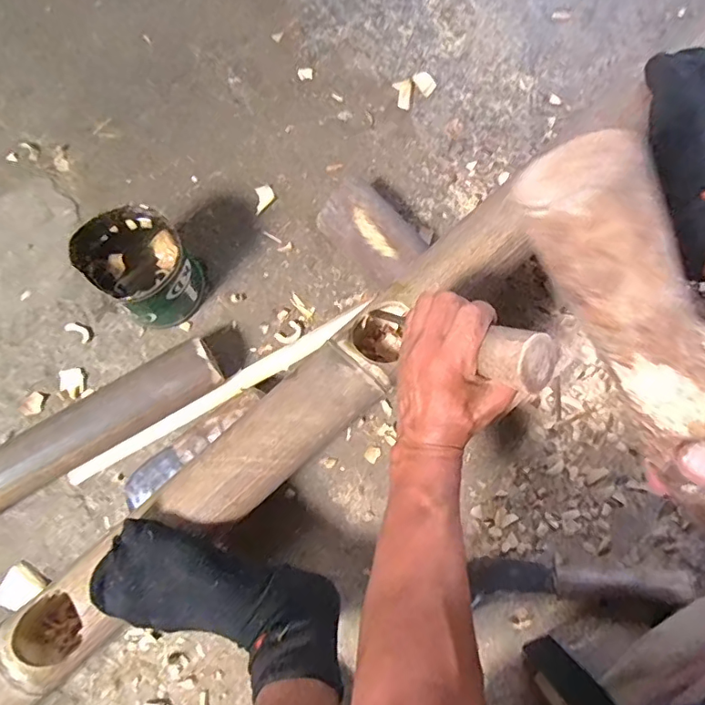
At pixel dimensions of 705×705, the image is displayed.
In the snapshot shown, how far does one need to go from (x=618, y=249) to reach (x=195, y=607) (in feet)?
1.442

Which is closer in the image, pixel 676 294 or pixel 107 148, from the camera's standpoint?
pixel 676 294

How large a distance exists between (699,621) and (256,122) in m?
0.710

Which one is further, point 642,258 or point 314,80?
point 314,80

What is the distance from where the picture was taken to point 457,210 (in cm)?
65.0

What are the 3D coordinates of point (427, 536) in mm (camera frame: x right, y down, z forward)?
(54, 133, 377)

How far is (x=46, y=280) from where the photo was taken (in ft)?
2.014

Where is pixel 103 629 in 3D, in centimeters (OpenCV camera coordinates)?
(-22.5, 25.1, 47.4)

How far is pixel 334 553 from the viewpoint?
1.921ft

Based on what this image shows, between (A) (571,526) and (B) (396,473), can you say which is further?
(A) (571,526)

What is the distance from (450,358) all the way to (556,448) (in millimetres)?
277

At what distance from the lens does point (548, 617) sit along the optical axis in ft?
1.829

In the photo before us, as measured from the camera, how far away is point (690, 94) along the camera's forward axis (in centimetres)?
50.2

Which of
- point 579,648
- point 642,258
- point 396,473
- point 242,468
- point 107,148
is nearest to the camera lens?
point 642,258

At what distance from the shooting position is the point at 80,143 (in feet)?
2.146

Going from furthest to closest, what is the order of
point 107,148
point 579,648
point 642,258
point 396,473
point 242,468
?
point 107,148 → point 579,648 → point 242,468 → point 396,473 → point 642,258

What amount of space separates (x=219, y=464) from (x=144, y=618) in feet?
0.490

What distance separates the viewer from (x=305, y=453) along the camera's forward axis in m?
0.506

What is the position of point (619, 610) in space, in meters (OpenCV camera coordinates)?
(0.274, 0.265, 0.538)

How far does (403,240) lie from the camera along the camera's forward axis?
579 mm

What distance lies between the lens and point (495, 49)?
0.674 m

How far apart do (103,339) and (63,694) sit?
1.222ft

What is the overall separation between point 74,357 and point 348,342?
0.333 meters
